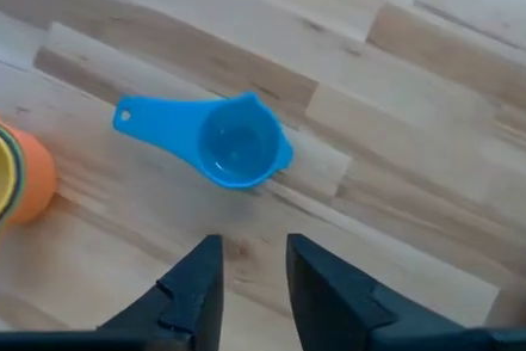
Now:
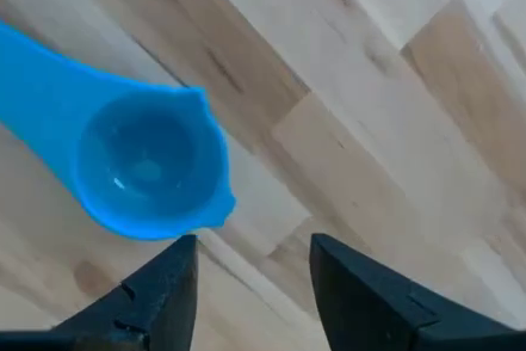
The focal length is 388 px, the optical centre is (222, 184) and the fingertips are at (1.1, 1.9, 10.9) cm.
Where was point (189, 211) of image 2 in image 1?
[268, 163]
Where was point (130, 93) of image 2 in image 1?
[217, 107]
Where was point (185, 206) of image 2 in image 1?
[264, 164]
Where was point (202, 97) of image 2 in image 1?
[256, 97]
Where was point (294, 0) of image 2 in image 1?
[289, 40]
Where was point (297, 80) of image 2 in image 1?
[308, 80]
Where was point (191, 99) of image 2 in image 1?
[250, 99]
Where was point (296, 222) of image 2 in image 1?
[344, 165]
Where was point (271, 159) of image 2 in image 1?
[313, 131]
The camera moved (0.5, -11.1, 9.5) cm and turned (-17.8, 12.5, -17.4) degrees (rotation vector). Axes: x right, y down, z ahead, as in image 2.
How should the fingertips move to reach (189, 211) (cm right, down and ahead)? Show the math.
Match in image 1: (268, 163)
Lens distortion: small
With the camera's turn undone = (268, 163) rotated by (17.8, -12.5, 17.4) degrees = (207, 41)
Shift in y = 41 - 211 = -170 px
Pixels from centre = 41 - 184 = -143 px
Depth = (focal length · move down - pixels from centre · move ahead) / shift = (388 · (-11.1) - (-143) · 9.5) / (-170) = (-4306.8 - (-1358.5)) / (-170) = -2948.3 / (-170) = 17.3 cm
Right of the camera = (x - centre x) · depth / focal length = (189 - 222) · 17.3 / 388 = -1.5 cm
Down from the camera = (y - centre y) · depth / focal length = (211 - 184) · 17.3 / 388 = 1.2 cm
From the fingertips = (right, down, depth) - fingertips = (-1.5, 1.2, 17.3) - (1.1, 1.9, 10.9) = (-2.6, -0.7, 6.4) cm
Between the fingers? no
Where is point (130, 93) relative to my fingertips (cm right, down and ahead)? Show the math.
Match in image 1: (217, 107)
Lens distortion: small
With the camera's turn undone = (217, 107) rotated by (17.8, -12.5, 17.4) degrees = (173, -45)
Shift in y = -45 - 93 = -138 px
Pixels from centre = -45 - 184 = -229 px
Depth = (focal length · move down - pixels from centre · move ahead) / shift = (388 · (-11.1) - (-229) · 9.5) / (-138) = (-4306.8 - (-2175.5)) / (-138) = -2131.3 / (-138) = 15.4 cm
Right of the camera = (x - centre x) · depth / focal length = (130 - 222) · 15.4 / 388 = -3.7 cm
Down from the camera = (y - centre y) · depth / focal length = (93 - 184) · 15.4 / 388 = -3.6 cm
From the fingertips = (right, down, depth) - fingertips = (-3.7, -3.6, 15.4) - (1.1, 1.9, 10.9) = (-4.8, -5.5, 4.5) cm
Between the fingers? no
